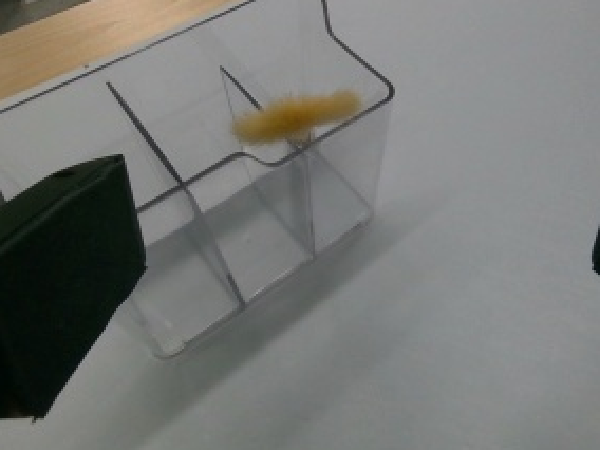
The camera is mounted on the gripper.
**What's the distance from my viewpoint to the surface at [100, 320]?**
7.7 cm

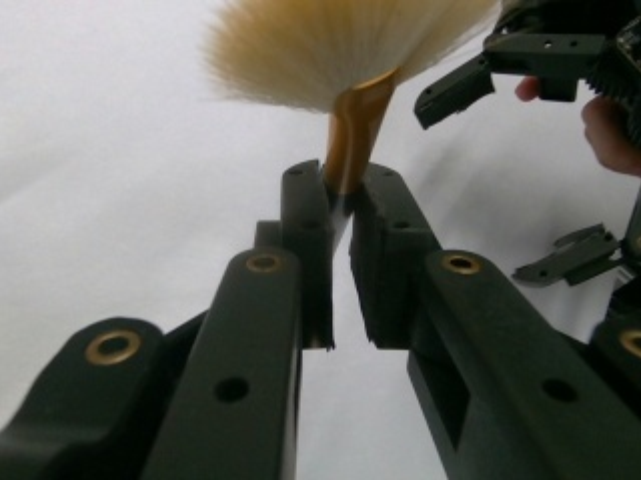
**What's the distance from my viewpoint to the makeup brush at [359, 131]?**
9.6 cm

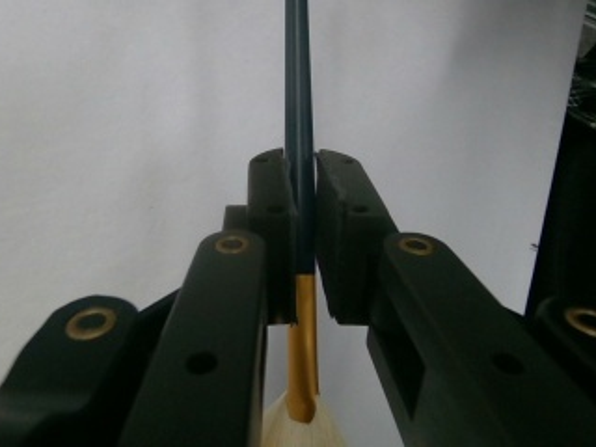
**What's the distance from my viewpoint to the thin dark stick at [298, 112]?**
11.5 cm

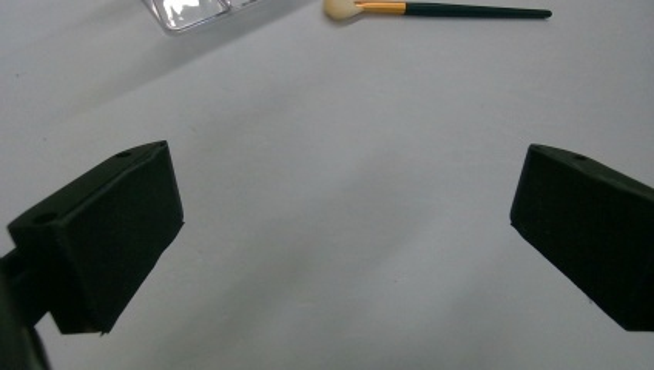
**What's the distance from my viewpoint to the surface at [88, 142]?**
17.5 cm

